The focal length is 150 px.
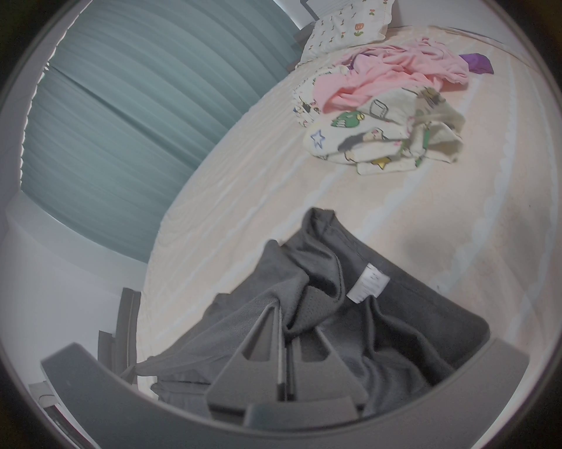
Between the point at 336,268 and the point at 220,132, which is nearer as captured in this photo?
the point at 336,268

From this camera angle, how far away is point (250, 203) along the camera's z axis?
26.7 cm

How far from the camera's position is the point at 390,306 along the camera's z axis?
86 millimetres

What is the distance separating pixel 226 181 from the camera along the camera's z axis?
1.320 feet

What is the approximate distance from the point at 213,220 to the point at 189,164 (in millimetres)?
1282

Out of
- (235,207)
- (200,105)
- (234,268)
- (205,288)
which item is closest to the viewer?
(234,268)

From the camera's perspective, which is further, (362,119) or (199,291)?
(199,291)

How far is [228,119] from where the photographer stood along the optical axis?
1.127m

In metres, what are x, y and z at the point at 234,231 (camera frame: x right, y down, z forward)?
(-0.081, 0.012, 0.258)

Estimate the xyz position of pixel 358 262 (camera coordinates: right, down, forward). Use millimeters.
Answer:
(65, 32, 117)

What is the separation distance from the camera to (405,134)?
104mm

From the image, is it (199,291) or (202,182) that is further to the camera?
(202,182)

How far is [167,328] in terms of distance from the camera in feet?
0.924

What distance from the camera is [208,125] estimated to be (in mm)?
1100

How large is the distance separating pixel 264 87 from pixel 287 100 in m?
0.984

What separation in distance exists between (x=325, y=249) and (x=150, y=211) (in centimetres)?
200.0

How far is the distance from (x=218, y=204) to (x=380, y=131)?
35.4 centimetres

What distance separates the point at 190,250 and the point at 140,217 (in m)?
1.762

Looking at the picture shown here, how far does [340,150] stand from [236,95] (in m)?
1.397

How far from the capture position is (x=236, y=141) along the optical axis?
580mm

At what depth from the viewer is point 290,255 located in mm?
151

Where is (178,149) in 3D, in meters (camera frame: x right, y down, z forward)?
(-0.926, -0.681, 1.122)

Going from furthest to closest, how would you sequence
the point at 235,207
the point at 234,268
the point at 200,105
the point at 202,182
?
the point at 200,105, the point at 202,182, the point at 235,207, the point at 234,268
